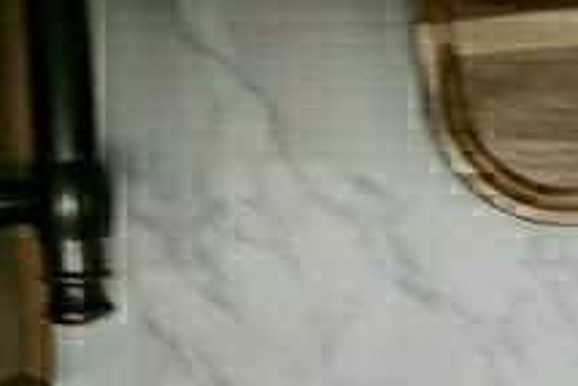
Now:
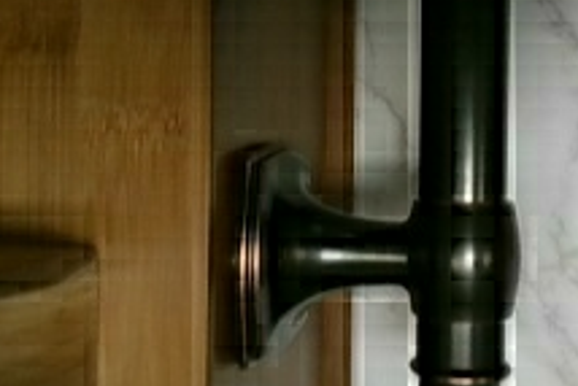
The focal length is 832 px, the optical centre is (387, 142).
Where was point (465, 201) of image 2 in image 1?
[62, 159]
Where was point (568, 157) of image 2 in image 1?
[203, 137]
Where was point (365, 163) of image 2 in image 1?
hidden
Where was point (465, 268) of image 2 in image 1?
[67, 205]
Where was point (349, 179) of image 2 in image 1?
hidden
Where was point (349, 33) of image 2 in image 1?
hidden
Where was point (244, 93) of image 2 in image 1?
out of view
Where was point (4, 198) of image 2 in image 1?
out of view
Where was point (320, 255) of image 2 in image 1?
out of view
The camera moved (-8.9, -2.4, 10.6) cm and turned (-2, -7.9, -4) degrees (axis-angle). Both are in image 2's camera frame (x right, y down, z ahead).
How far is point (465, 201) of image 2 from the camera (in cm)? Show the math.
In image 1: (62, 159)
Lens distortion: small
With the camera's turn undone = (62, 159) rotated by (2, 7.9, 4) degrees = (189, 112)
Parallax in x = 189 - 465 = -276 px
Pixels from centre = 189 - 387 = -198 px
Depth = (focal length * move right - pixels from centre * move ahead) / parallax = (832 * (-8.9) - (-198) * 10.6) / (-276) = (-7404.8 - (-2098.8)) / (-276) = -5306 / (-276) = 19.2 cm
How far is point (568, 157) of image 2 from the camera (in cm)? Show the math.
In image 1: (203, 137)
Lens distortion: small
With the camera's turn undone = (203, 137) rotated by (2, 7.9, 4) degrees = (322, 100)
Parallax in x = 322 - 568 = -246 px
Pixels from centre = 322 - 387 = -65 px
Depth = (focal length * move right - pixels from centre * move ahead) / parallax = (832 * (-8.9) - (-65) * 10.6) / (-246) = (-7404.8 - (-689)) / (-246) = -6715.8 / (-246) = 27.3 cm
